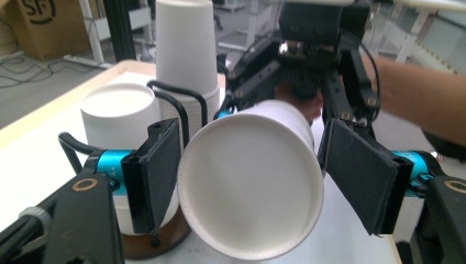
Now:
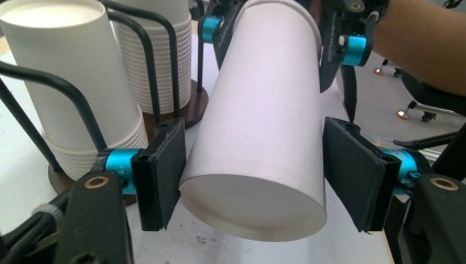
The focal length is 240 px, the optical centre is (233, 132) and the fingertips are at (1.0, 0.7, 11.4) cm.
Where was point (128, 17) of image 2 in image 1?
[169, 94]
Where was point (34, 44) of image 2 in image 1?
[102, 128]
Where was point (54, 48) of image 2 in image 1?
[115, 131]
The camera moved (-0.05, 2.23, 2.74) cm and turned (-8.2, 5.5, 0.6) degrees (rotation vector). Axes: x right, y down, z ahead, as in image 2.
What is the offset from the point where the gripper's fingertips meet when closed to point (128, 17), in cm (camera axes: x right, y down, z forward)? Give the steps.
Match in image 1: (169, 94)
Lens distortion: small
Without the rotation = (169, 94) rotated by (8.2, -5.5, -0.6) degrees = (140, 57)
Shift in y = 57 - 17 = 40 px
Pixels from centre = 57 - 132 = -75 px
Depth = (focal length · move down - pixels from centre · move ahead) / shift = (240 · 2.23 - (-75) · 2.74) / 40 = (535.2 - (-205.5)) / 40 = 740.7 / 40 = 18.5 cm
Right of the camera ≈ -8.2 cm
Down from the camera ≈ -9.0 cm
From the fingertips = (right, down, depth) - fingertips = (-8.2, -9.0, 18.5) - (1.0, 0.7, 11.4) = (-9.2, -9.7, 7.1) cm
Is that point where the fingertips would close? no
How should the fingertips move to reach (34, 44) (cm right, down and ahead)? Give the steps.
Match in image 1: (102, 128)
Lens distortion: small
Without the rotation = (102, 128) rotated by (8.2, -5.5, -0.6) degrees = (68, 94)
Shift in y = 94 - 44 = 50 px
Pixels from centre = 94 - 132 = -38 px
Depth = (focal length · move down - pixels from centre · move ahead) / shift = (240 · 2.23 - (-38) · 2.74) / 50 = (535.2 - (-104.12)) / 50 = 639.32 / 50 = 12.8 cm
Right of the camera = (x - centre x) · depth / focal length = (34 - 233) · 12.8 / 240 = -10.6 cm
Down from the camera = (y - centre y) · depth / focal length = (44 - 132) · 12.8 / 240 = -4.7 cm
From the fingertips = (right, down, depth) - fingertips = (-10.6, -4.7, 12.8) - (1.0, 0.7, 11.4) = (-11.6, -5.4, 1.4) cm
Is that point where the fingertips would close? no
